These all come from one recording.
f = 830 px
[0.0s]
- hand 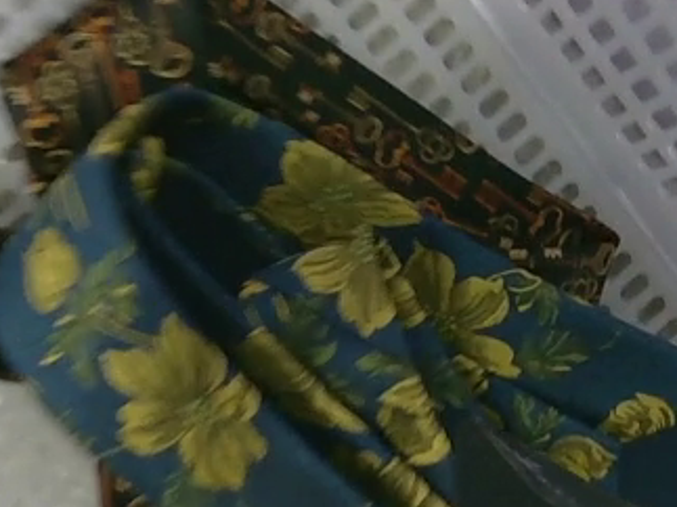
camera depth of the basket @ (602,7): 9.7 in
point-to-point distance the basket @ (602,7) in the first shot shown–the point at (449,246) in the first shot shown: 3.2 in
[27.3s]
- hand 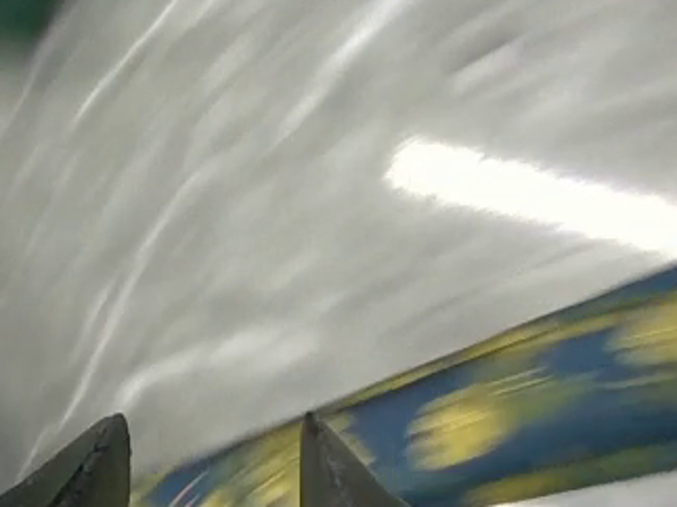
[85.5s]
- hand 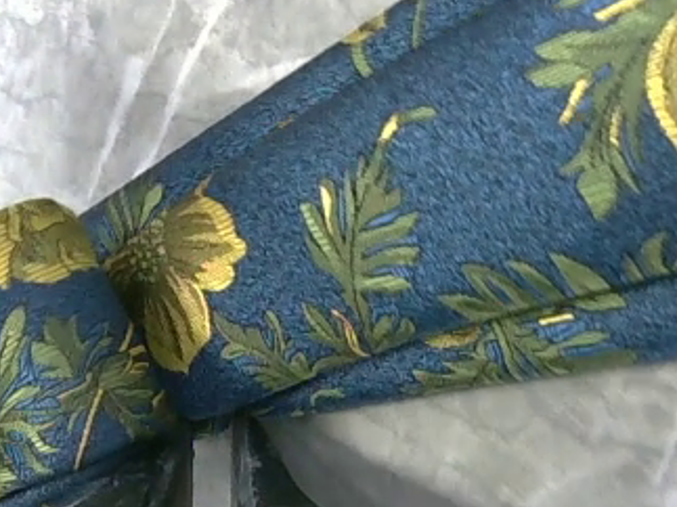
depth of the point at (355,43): 4.8 in
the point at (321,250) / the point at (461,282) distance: 0.8 in
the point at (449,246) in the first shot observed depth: 8.9 in
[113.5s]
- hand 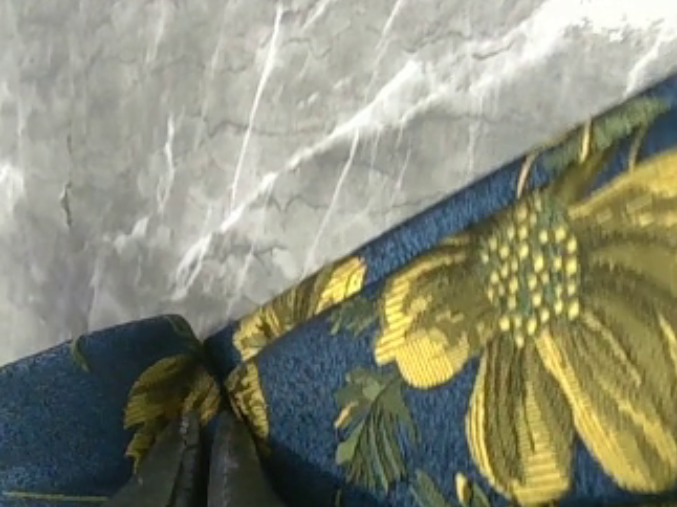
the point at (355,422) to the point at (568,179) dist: 1.7 in
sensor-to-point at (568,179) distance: 3.5 in
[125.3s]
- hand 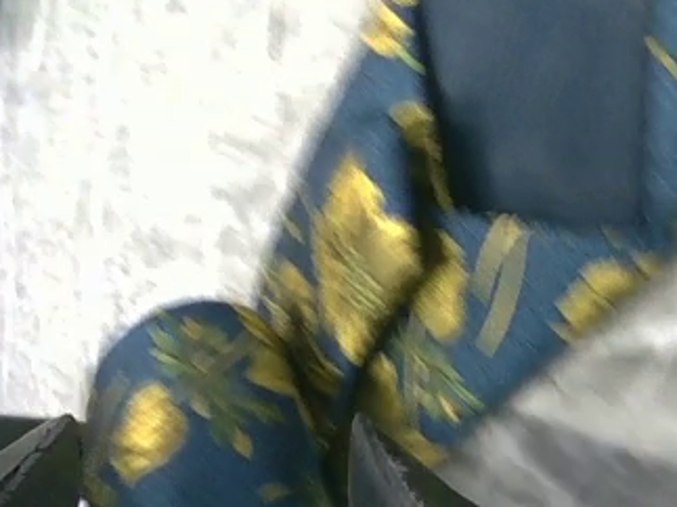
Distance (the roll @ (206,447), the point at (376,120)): 2.8 in
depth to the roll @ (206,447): 6.2 in
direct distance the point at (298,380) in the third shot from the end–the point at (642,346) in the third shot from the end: 1.9 in
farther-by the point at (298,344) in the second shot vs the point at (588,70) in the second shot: 1.8 in
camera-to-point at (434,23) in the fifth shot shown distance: 5.9 in
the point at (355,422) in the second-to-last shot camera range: 4.3 in
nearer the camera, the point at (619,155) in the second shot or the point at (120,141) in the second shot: the point at (619,155) in the second shot
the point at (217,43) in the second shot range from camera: 12.9 in
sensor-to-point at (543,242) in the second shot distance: 9.7 in
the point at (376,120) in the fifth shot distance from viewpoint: 6.0 in
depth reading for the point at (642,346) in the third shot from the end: 3.8 in
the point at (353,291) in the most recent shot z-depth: 6.2 in
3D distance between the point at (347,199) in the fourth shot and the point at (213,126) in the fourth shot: 1.6 in
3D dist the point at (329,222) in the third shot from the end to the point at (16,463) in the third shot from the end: 2.3 in
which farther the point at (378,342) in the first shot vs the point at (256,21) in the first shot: the point at (256,21) in the first shot
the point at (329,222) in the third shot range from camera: 4.3 in
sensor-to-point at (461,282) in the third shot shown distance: 4.0 in
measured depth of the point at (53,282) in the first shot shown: 7.2 in
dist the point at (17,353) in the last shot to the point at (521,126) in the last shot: 15.9 in
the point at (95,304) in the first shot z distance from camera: 7.0 in
